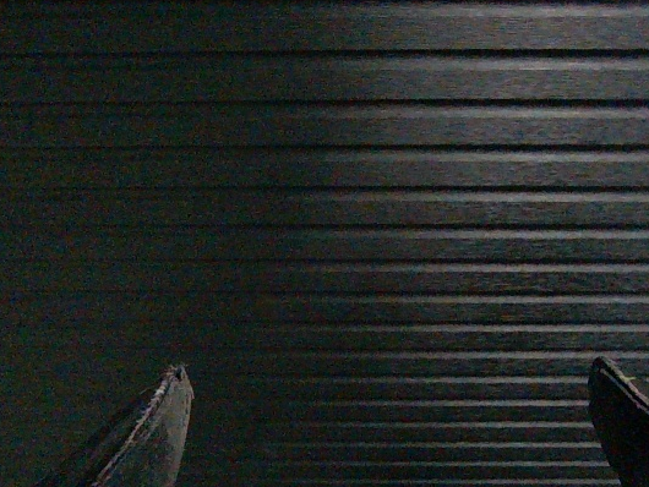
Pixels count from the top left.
Q1. What's the range from the camera to the surface at <556, 131> in cm?
A1. 26.1

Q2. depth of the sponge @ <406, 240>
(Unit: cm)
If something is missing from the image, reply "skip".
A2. skip

Q3. What's the camera-distance offset of the surface at <333, 315> beyond the surface at <585, 136> in cm?
A3. 6.0

